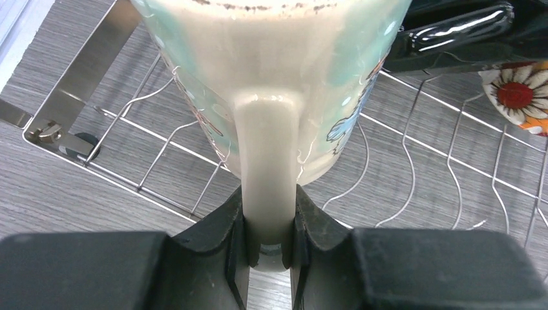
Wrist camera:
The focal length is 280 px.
is the spot at pixel x=514, y=210 closer than 4 in to the camera
(yes/no) no
Determine whether the spot at pixel x=522, y=143 is located at a distance greater than 6 in from the camera. (yes/no) yes
What's the range from the camera to the spot at pixel x=478, y=202? Roughly is fine. approximately 10 in
Give the depth of the spot at pixel x=340, y=236 relative to the camera. Roughly is fine. approximately 3 in
Estimate depth: the spot at pixel x=163, y=111. Roughly is fine. approximately 10 in
Can you tell how far the spot at pixel x=122, y=222 is from the camera? Roughly is fine. approximately 9 in
Checking: how far is the spot at pixel x=156, y=51 from my camera right now? Roughly is fine. approximately 10 in
